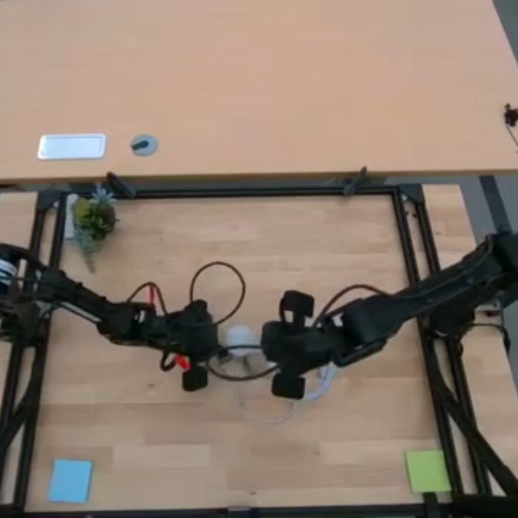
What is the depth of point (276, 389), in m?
0.78
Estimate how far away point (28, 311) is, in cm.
90.0
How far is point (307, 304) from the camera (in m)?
0.83
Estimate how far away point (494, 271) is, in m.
0.63
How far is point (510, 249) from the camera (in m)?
0.68
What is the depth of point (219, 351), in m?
0.98
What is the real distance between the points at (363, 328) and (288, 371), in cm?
12.7
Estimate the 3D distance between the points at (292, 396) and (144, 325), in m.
0.29
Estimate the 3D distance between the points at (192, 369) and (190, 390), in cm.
4.7
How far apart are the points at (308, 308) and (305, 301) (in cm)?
1.4
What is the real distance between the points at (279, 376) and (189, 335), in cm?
17.8
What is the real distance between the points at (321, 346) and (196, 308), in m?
0.37
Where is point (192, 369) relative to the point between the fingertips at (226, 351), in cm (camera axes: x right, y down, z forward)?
-6.9, 1.6, -9.3
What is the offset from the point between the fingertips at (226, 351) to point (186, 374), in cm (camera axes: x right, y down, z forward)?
-8.1, 3.0, -8.3
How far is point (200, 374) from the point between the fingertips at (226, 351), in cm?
12.1
